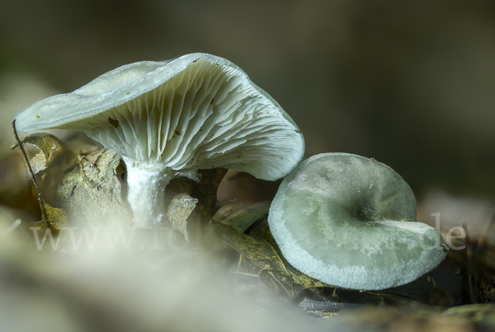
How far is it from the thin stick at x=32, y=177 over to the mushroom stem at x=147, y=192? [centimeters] 2.0 centimeters.
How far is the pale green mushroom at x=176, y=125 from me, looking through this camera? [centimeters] 6.2 centimeters.
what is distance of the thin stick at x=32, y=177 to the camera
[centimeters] 6.2 centimeters.
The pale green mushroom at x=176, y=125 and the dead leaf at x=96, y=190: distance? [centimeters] 2.2 centimeters.
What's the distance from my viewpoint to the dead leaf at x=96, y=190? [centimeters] 6.8 centimeters.
